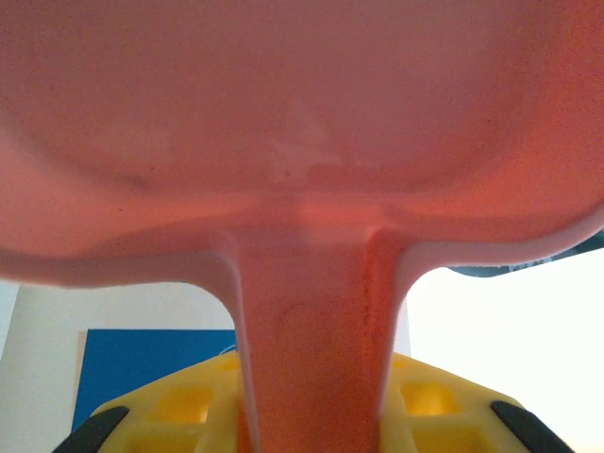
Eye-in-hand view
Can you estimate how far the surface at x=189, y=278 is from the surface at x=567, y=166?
Roughly 7.8 cm.

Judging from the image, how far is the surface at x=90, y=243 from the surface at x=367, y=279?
Straight line: 4.8 cm.

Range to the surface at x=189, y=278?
Estimated at 6.2 cm.

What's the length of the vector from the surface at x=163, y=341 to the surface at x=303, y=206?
Straight line: 85.4 cm.

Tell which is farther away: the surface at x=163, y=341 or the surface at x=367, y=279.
Looks like the surface at x=163, y=341.

